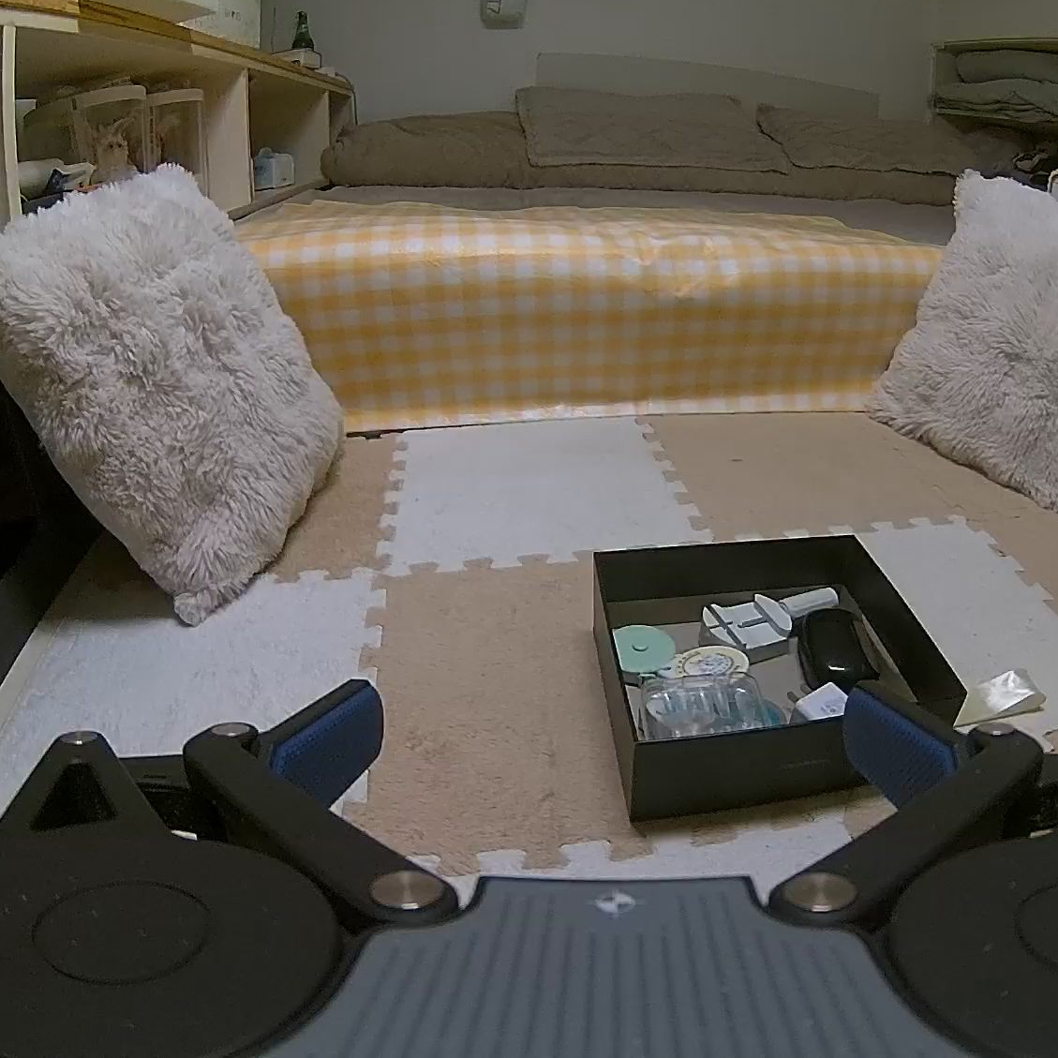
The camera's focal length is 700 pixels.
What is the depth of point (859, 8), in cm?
180.8
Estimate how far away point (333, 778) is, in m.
0.111
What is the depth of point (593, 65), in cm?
182.5
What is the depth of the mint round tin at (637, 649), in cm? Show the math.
Physical size ≈ 4.1 cm
Edge pixels: (616, 649), (676, 649)
Size in the image = 676 - 616 = 60 px
Depth = focal length × physical size / size in the image = 700 × 4.1 / 60 = 47.8 cm
